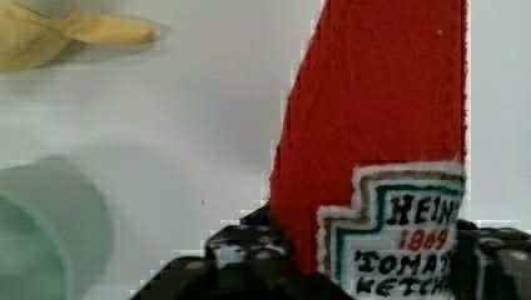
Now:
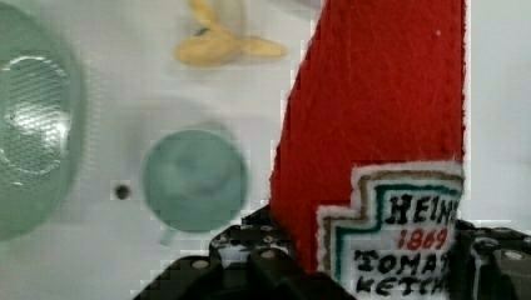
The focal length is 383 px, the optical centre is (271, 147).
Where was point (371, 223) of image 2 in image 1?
moved
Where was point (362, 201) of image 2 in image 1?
moved
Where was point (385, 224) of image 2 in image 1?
moved
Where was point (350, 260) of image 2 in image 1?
moved
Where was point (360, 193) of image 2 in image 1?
moved
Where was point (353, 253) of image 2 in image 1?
moved
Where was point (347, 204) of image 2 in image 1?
moved
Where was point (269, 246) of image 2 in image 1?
on the gripper
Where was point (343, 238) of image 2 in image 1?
moved
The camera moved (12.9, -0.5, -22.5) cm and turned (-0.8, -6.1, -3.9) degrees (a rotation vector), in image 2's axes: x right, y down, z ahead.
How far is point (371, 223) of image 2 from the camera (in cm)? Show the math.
Match in image 1: it moved, so can't triangulate
Depth by eye ≈ 10.3 cm
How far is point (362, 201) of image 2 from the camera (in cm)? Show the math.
Match in image 1: it moved, so can't triangulate
Depth by eye ≈ 10.3 cm
